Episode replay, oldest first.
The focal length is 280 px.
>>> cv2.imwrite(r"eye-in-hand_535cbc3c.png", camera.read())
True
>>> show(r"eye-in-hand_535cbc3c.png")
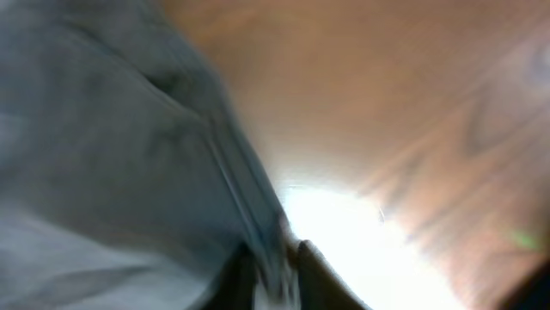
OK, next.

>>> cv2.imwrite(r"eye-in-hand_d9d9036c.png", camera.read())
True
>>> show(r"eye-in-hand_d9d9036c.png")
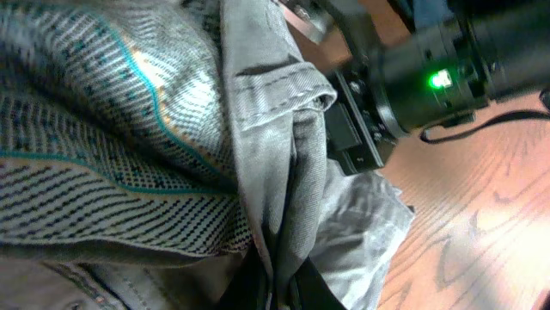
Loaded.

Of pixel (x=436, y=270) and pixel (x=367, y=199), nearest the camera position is pixel (x=367, y=199).
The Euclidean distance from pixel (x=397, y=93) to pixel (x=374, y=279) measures 16.1 centimeters.
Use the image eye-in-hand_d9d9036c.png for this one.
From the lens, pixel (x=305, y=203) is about 9.6 centimeters away.
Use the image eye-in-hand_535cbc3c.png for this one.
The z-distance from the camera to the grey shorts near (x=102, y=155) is 19.5 centimeters.
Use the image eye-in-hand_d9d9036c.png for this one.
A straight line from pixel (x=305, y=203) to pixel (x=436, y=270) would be 32.7 centimeters long.
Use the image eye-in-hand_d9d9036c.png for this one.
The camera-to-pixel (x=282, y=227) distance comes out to 9.3 centimeters.
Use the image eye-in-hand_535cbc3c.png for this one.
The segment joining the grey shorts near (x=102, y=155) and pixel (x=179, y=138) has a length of 5.3 centimeters.
